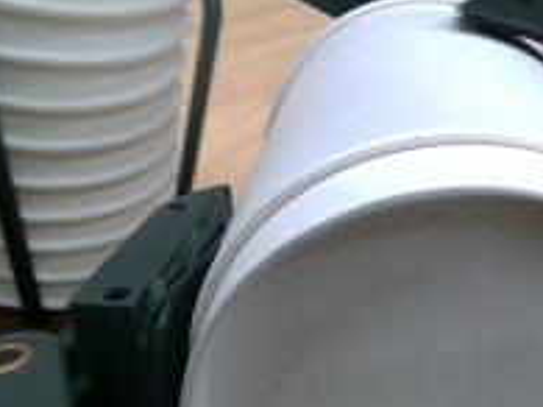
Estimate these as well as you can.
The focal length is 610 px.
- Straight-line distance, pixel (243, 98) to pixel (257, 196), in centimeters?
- roughly 33.5 centimeters
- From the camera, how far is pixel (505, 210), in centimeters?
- roughly 6.2 centimeters
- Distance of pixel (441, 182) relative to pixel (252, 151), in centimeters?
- roughly 30.0 centimeters
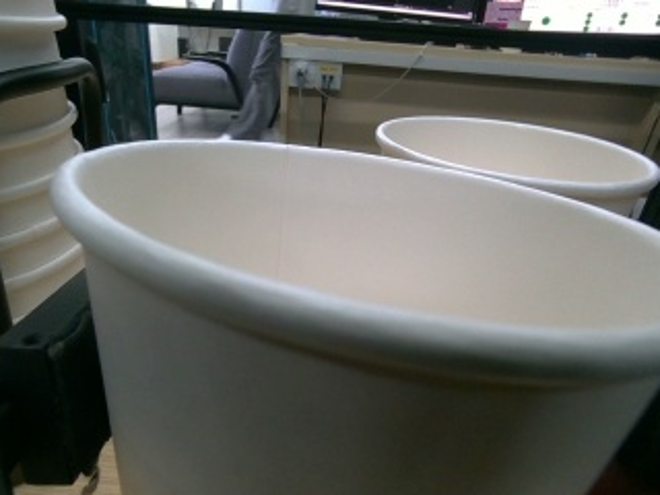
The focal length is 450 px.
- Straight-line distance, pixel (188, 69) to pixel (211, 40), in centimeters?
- roughly 172.1 centimeters
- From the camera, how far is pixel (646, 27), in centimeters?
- roughly 162.4 centimeters
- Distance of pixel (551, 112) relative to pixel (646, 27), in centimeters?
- roughly 51.5 centimeters
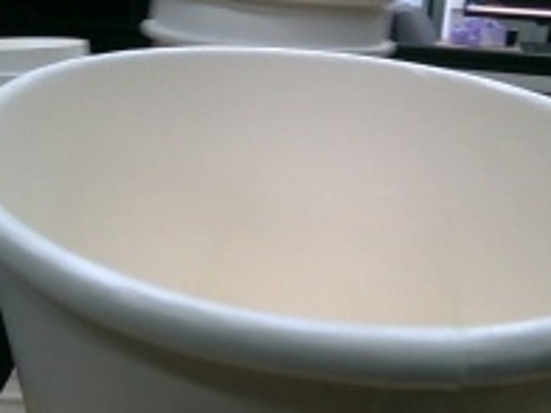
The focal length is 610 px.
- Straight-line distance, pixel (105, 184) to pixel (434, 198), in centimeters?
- roughly 5.4 centimeters
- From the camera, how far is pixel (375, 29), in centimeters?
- roughly 19.4 centimeters
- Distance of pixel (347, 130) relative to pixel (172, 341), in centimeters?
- roughly 7.4 centimeters
